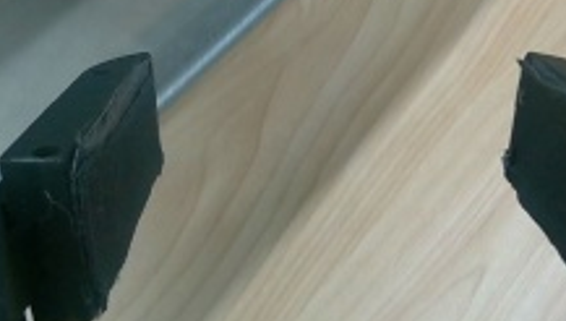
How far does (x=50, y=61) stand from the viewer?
0.29 meters

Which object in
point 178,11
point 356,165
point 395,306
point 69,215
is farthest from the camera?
point 178,11

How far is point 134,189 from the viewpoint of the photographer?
96mm

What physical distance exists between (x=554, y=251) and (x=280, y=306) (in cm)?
12.8

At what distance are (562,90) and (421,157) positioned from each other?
0.19 m

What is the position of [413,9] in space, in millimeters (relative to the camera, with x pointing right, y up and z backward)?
(72, 83, -303)

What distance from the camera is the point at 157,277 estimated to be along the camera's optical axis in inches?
10.07

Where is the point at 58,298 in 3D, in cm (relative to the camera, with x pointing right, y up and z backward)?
(-3.1, -1.9, -8.1)

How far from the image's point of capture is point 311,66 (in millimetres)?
290

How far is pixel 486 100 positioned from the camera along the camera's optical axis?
28.6cm

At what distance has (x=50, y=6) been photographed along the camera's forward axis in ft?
0.98

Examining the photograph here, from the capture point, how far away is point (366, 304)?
253mm

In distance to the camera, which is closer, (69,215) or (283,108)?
(69,215)

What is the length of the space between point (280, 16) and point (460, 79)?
100 millimetres

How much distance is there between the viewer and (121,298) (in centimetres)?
25.3

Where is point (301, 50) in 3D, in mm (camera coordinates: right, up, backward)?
(10, 58, -293)

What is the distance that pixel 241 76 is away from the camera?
0.29m

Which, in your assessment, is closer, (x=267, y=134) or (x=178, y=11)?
(x=267, y=134)

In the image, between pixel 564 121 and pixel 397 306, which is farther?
pixel 397 306

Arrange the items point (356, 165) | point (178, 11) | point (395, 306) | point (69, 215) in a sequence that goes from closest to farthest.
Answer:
point (69, 215)
point (395, 306)
point (356, 165)
point (178, 11)

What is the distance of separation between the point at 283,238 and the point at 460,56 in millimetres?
134

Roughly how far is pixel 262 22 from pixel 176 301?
0.478 feet

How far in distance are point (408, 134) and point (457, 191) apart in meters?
0.04
